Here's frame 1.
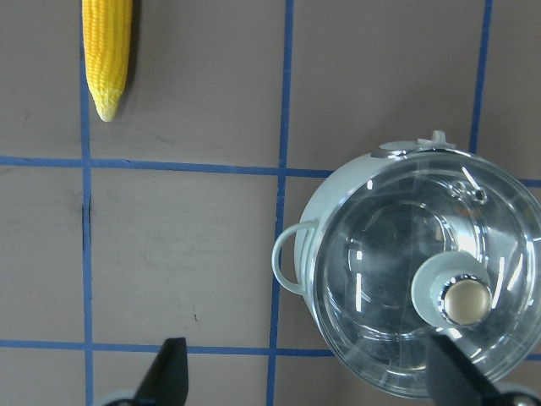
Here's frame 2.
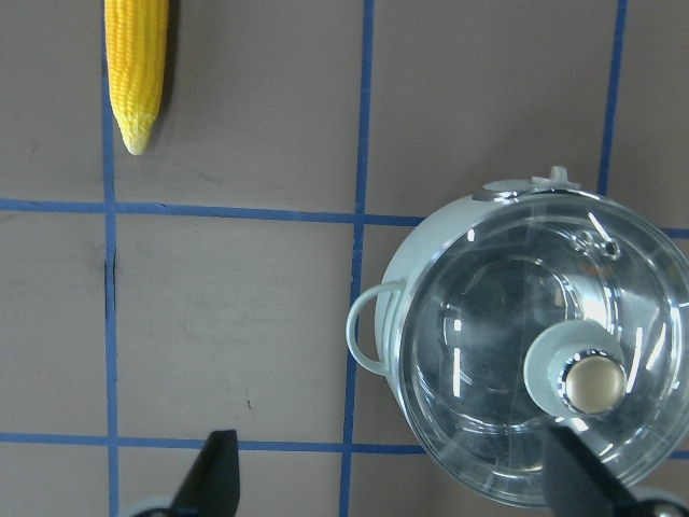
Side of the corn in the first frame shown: left.
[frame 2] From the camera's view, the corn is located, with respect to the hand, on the left.
